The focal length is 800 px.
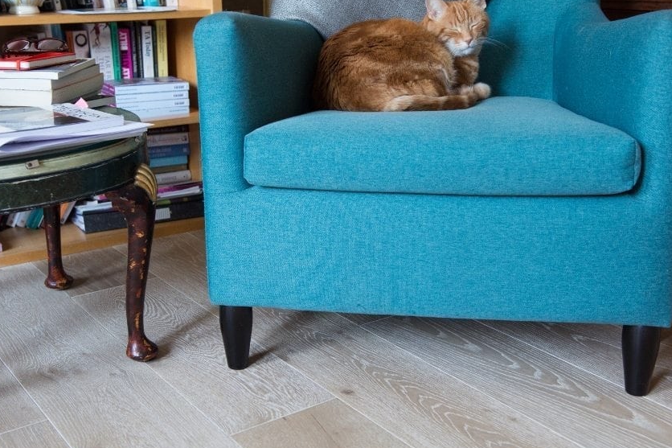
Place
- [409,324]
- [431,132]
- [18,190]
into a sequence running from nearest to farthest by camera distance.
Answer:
[18,190]
[431,132]
[409,324]

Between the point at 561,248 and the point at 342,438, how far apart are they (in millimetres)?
513

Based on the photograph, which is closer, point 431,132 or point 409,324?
point 431,132

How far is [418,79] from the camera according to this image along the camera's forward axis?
184 centimetres

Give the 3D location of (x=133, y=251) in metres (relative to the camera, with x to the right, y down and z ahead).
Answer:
(-0.39, 0.05, 1.53)

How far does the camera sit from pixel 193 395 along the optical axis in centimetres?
150

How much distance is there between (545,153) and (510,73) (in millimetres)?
757

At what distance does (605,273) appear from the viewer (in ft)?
4.72

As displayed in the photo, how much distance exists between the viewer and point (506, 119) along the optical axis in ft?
5.00

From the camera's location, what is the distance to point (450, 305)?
59.0 inches

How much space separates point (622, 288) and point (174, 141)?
146 centimetres

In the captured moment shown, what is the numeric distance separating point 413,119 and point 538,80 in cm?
66

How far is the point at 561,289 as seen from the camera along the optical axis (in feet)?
4.78

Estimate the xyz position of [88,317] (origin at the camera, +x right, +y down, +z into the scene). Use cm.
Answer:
(-58, 22, 185)

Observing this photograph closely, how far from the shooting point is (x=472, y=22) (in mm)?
1956

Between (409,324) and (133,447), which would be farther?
(409,324)

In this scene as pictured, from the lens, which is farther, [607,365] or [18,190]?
[607,365]

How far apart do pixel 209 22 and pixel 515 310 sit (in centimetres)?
76

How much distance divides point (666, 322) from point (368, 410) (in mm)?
557

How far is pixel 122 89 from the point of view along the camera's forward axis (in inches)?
87.0

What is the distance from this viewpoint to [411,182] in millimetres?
1411

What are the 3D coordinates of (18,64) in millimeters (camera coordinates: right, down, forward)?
(-624, -312, 1554)

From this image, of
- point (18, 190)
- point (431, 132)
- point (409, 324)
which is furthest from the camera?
point (409, 324)
